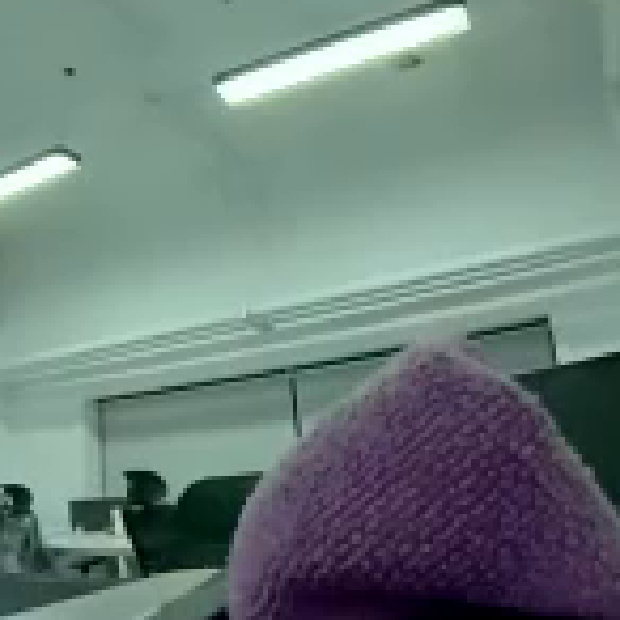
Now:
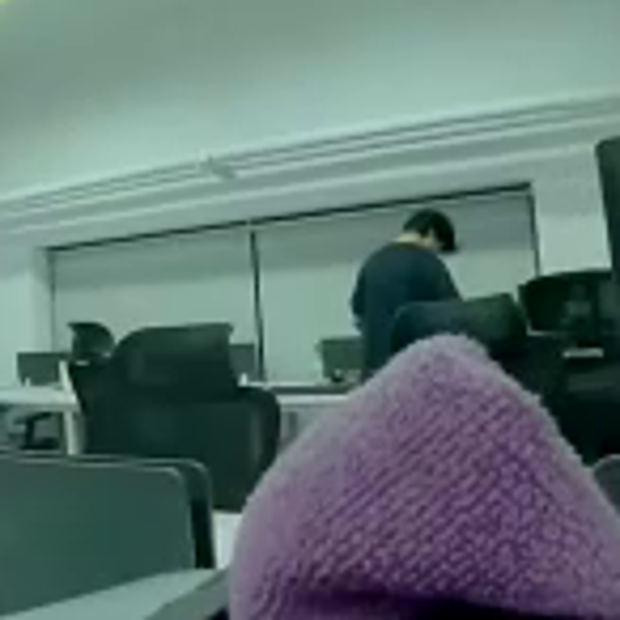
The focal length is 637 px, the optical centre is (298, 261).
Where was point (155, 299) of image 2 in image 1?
[201, 445]
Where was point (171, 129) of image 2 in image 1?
[213, 288]
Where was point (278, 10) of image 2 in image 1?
[305, 175]
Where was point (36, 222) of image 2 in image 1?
[86, 376]
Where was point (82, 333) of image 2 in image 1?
[137, 481]
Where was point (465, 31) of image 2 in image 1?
[476, 185]
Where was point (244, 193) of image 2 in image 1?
[281, 343]
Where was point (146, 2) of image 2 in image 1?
[185, 172]
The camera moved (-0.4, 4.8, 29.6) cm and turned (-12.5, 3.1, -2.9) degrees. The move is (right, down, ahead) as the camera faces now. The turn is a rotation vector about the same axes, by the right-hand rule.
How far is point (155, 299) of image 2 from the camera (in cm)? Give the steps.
Match in image 1: (201, 445)
Lens distortion: small
Corrected for the turn = (201, 445) rotated by (12.5, -3.1, 2.9) degrees = (164, 297)
Disparity in x = 164 - 155 = 9 px, too small to triangulate
Depth ≈ 458.3 cm
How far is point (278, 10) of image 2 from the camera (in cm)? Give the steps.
Match in image 1: (305, 175)
Lens distortion: too large to triangulate
Depth ≈ 384.8 cm
